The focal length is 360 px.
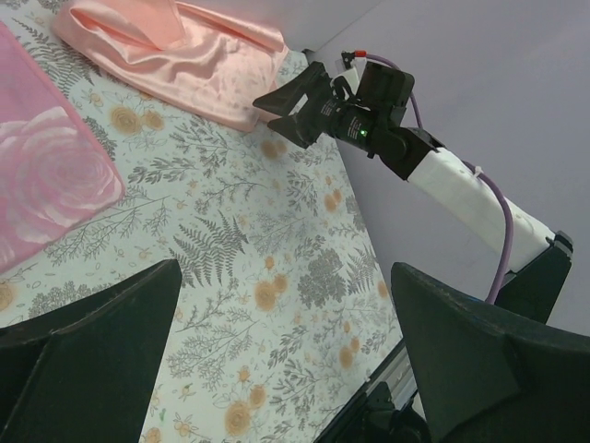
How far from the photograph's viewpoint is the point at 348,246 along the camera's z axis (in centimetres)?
76.5

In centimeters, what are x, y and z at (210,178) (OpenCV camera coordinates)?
(-11.5, -6.9, 54.1)

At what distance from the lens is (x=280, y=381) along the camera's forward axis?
0.54 m

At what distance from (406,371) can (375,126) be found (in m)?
0.57

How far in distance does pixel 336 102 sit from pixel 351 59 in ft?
0.29

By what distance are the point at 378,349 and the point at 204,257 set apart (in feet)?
1.46

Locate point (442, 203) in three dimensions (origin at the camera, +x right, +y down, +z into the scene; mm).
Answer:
(205, -28, 477)

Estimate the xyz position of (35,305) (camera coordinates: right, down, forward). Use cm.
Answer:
(-24.1, 7.6, 34.1)

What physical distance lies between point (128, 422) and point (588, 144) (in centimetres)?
77.9

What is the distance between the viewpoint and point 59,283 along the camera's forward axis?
0.36 meters

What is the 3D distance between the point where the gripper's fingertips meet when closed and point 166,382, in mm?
339

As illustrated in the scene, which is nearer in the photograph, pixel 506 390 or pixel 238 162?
pixel 506 390

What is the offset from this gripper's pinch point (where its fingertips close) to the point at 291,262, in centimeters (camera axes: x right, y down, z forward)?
(0.8, 4.7, 47.3)

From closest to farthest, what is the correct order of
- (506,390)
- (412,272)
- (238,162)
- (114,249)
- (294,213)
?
1. (506,390)
2. (412,272)
3. (114,249)
4. (238,162)
5. (294,213)

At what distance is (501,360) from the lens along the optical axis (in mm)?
73

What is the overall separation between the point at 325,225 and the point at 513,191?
0.37 m

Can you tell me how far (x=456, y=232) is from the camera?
2.503ft

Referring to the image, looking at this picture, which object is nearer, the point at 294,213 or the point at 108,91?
the point at 108,91

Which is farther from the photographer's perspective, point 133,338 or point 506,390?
point 133,338

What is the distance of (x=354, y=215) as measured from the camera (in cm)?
81.6

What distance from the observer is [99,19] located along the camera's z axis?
16.79 inches

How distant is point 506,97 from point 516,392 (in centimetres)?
75.2

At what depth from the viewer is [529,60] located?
0.64m

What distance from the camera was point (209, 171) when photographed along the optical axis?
54.3cm

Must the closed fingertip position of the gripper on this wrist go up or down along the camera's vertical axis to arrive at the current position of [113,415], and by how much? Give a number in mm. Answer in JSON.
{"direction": "down", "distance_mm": 33}

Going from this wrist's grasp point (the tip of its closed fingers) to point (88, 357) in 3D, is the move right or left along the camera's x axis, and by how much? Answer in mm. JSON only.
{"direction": "left", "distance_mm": 45}

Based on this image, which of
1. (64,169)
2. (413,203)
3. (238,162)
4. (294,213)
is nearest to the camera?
(64,169)
